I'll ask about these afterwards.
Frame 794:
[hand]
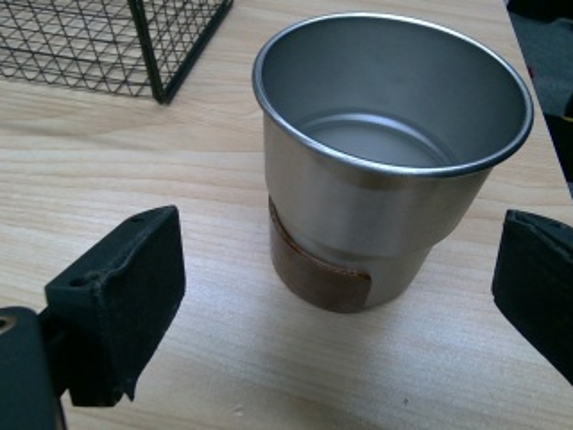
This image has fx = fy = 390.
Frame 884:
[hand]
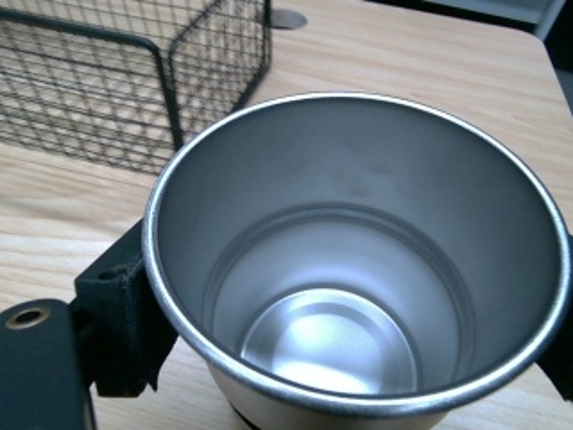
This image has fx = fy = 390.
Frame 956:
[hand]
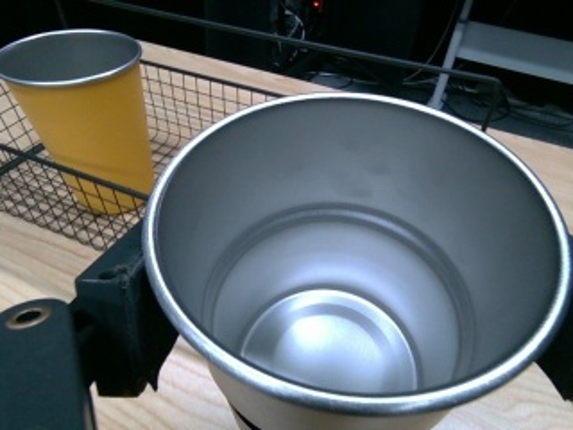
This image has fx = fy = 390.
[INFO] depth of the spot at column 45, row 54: 11 inches
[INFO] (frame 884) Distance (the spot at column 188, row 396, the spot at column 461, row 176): 5 inches
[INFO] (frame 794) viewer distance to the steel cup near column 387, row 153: 6 inches
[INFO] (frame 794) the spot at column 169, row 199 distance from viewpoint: 7 inches
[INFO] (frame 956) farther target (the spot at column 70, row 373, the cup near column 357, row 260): the cup near column 357, row 260
